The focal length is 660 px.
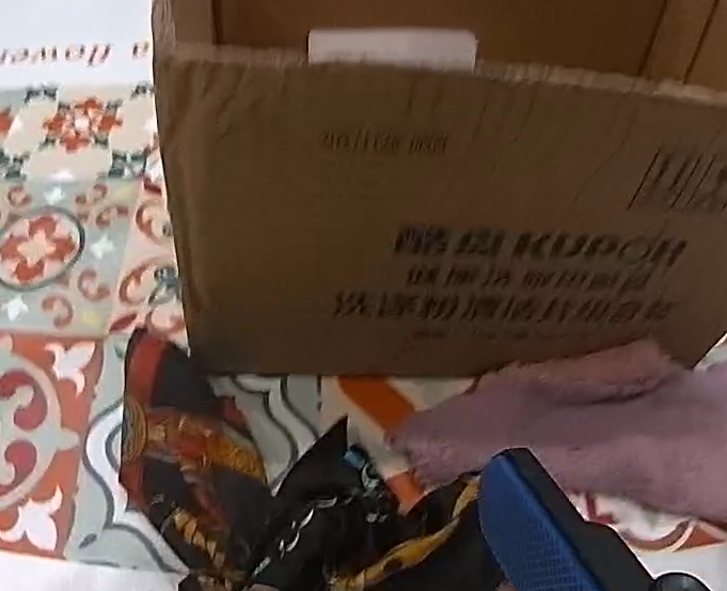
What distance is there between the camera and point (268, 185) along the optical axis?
0.17 meters

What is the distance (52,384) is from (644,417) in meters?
0.25

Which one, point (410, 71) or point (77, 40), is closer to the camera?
point (410, 71)

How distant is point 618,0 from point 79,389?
31.0 cm

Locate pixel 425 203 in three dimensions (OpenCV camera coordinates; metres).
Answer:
(0.018, -0.026, 0.186)

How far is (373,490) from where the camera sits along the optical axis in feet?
0.64

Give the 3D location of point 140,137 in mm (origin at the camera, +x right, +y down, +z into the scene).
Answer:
(-125, -91, 351)

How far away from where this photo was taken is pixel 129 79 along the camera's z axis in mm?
387

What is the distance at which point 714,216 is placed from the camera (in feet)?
0.65

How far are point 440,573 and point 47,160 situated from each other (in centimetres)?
29.4

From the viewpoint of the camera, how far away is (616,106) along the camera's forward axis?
0.16 meters

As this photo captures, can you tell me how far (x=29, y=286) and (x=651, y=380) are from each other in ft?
0.92

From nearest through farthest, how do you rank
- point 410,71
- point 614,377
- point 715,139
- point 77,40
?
point 410,71
point 715,139
point 614,377
point 77,40

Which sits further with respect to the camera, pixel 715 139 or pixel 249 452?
pixel 249 452

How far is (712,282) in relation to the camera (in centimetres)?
22.8

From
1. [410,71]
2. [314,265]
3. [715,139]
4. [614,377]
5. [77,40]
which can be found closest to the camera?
[410,71]

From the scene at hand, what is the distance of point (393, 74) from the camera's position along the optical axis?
0.488 feet

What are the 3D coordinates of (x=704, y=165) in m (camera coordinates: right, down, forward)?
(0.105, -0.037, 0.178)

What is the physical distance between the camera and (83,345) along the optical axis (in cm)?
26.3

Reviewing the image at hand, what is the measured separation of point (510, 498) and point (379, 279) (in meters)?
0.12

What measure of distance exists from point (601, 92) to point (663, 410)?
0.17 metres

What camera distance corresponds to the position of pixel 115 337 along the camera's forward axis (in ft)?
0.88

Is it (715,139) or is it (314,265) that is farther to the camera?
(314,265)
